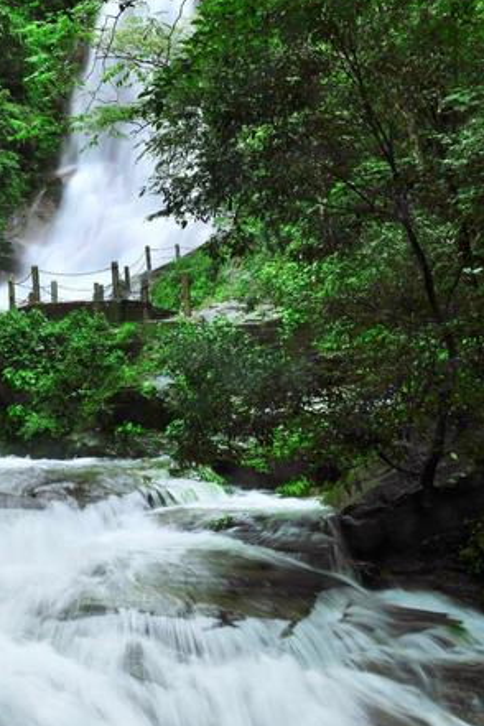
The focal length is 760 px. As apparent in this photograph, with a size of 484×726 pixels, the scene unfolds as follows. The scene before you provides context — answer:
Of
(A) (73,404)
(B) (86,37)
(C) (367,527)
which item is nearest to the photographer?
(C) (367,527)

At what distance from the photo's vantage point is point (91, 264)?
26025 millimetres

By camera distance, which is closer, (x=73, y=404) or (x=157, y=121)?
(x=157, y=121)

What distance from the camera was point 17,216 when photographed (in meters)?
28.2

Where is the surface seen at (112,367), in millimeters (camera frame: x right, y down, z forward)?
(-2460, 99, 14157)

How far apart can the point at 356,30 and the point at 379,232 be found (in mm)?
2585

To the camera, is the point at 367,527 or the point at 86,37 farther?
the point at 86,37

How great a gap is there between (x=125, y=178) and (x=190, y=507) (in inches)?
854

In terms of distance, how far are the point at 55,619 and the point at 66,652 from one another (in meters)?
0.48

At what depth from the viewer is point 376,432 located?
21.0 ft

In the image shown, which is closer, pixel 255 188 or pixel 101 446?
pixel 255 188

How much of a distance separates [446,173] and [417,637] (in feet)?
15.0

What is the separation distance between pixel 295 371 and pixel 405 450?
122cm

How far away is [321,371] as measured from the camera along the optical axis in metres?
7.01

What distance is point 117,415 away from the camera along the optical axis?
13.2 m

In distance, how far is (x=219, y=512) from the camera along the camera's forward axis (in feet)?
29.3

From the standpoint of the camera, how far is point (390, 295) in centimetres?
699

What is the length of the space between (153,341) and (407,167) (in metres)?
7.88

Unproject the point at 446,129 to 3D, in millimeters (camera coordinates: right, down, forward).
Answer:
(2471, -2842, 9648)

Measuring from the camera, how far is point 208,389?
737 centimetres

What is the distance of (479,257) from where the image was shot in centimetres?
849

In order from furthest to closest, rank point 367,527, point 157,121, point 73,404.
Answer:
point 73,404 > point 367,527 > point 157,121

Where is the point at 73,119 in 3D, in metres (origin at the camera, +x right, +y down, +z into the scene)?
(-2.55, -3.64, 11.33)
